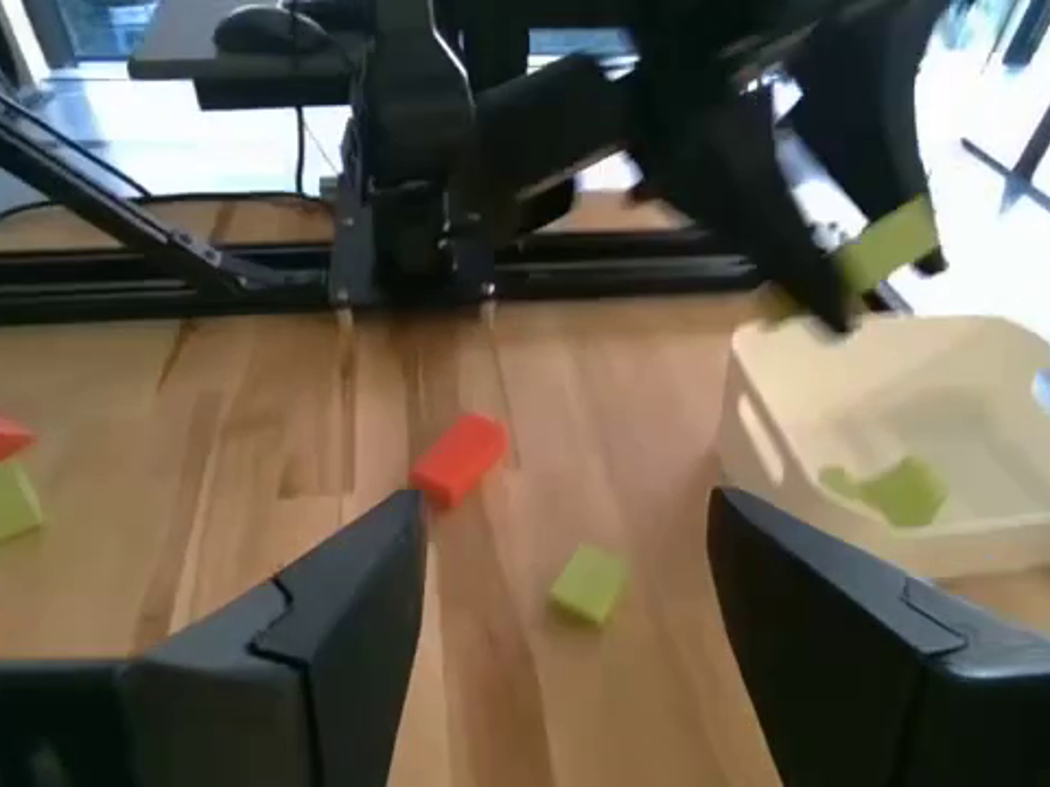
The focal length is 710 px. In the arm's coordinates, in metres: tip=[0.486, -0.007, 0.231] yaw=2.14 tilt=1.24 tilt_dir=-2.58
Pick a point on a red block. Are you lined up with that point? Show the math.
Red block: pixel (473, 447)
Spot straight below the gripper: below the picture
Gap right in the picture: about -0.026 m
Gap up in the picture: about 0.239 m
Picture right, in the arm's axes = (cos(yaw), sin(yaw)) = (cos(2.14), sin(2.14)) = (-0.539, 0.842)
Picture up, in the arm's axes = (-sin(yaw), cos(yaw)) = (-0.842, -0.539)
Move = gap right * picture right + gap up * picture up = -0.026 * (-0.539, 0.842) + 0.239 * (-0.842, -0.539) = (-0.187, -0.151) m
Goal = tip + move = (0.486, -0.007) + (-0.187, -0.151) = (0.299, -0.158) m
Distance to move = sqrt((-0.187)^2 + (-0.151)^2) = 0.240 m
Lined up (within 0.02 m)? 0.240 >= 0.02, so no
